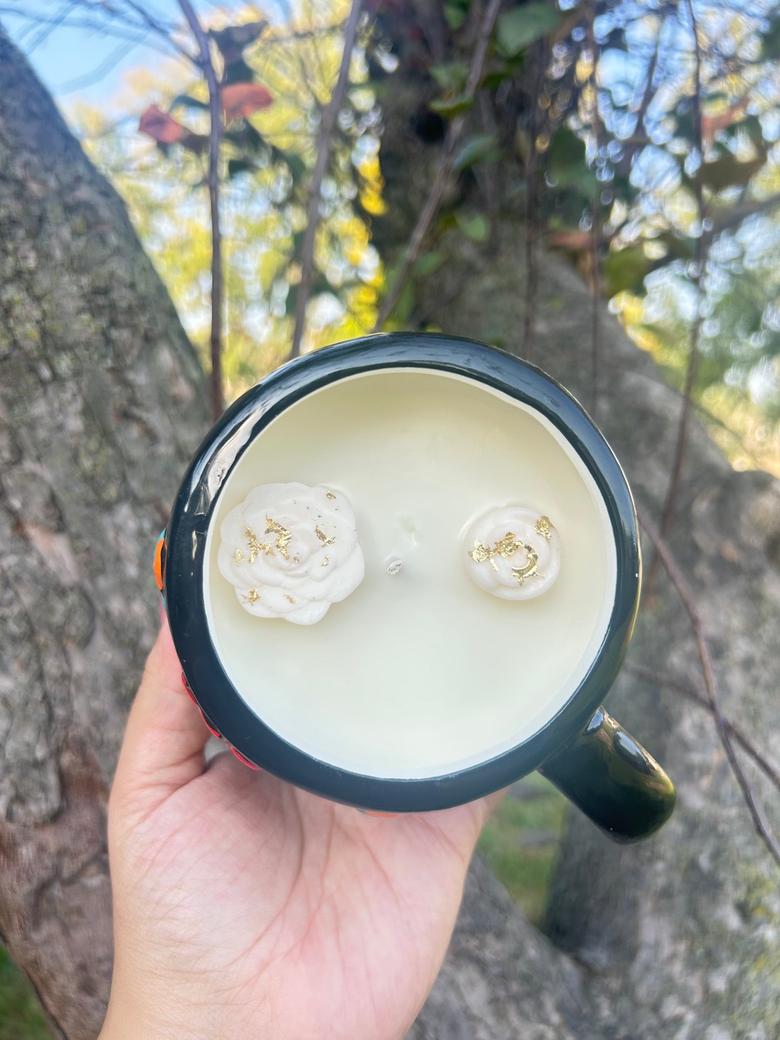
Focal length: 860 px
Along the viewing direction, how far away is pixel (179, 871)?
200 millimeters

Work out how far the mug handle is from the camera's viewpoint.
195 millimeters

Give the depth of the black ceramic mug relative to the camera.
193 millimeters

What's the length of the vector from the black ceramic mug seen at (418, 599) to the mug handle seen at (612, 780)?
60 millimeters

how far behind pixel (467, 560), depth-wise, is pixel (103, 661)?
43 millimeters

